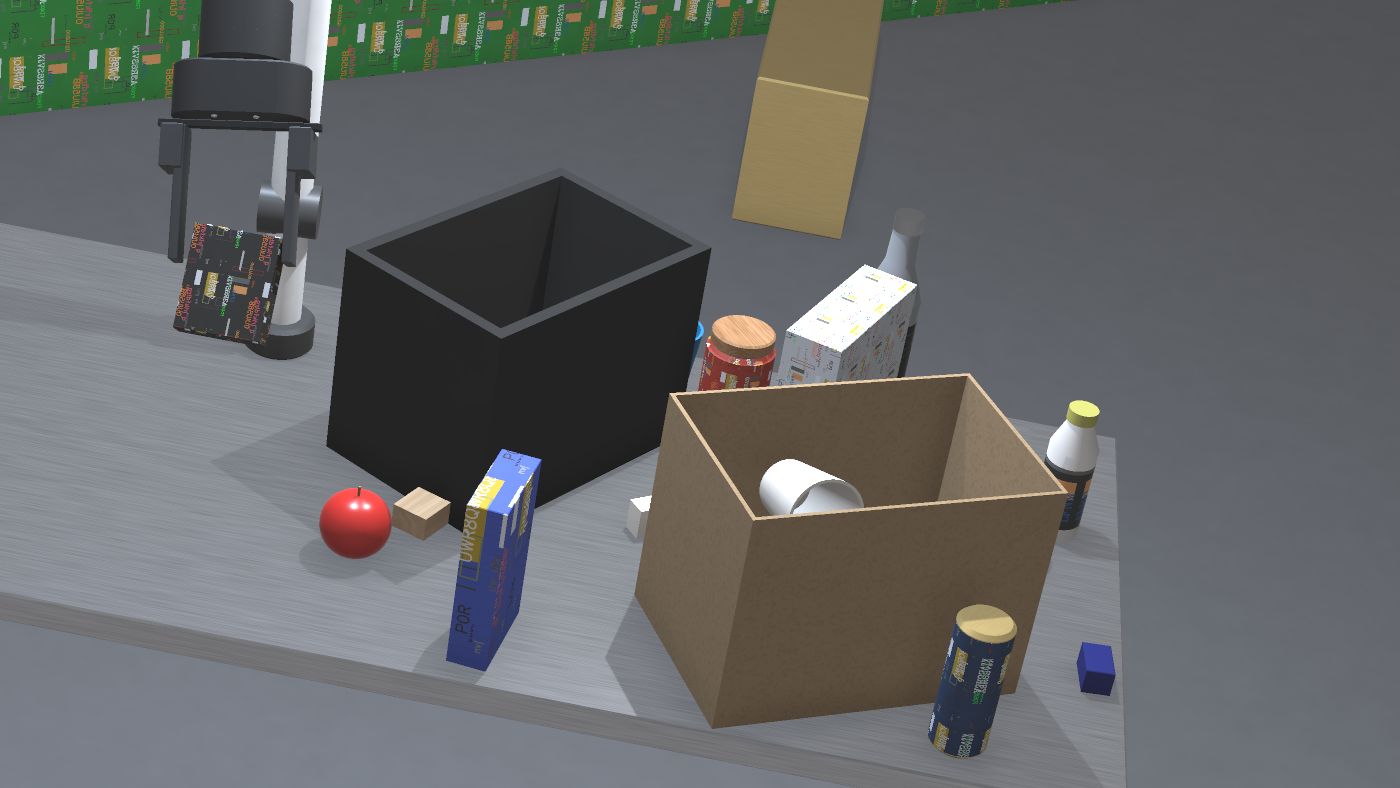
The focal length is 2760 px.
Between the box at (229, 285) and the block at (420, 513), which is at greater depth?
That's the block.

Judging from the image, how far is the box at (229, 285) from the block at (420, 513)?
It's about 0.43 metres.

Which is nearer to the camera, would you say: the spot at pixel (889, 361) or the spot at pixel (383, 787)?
Going with the spot at pixel (889, 361).

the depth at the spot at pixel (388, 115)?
The depth is 5.29 metres.

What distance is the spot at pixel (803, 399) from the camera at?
Somewhere near 2.49 metres.

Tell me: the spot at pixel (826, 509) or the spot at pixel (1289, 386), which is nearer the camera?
The spot at pixel (826, 509) sits closer.

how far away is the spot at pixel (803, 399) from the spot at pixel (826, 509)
Roughly 0.10 metres.

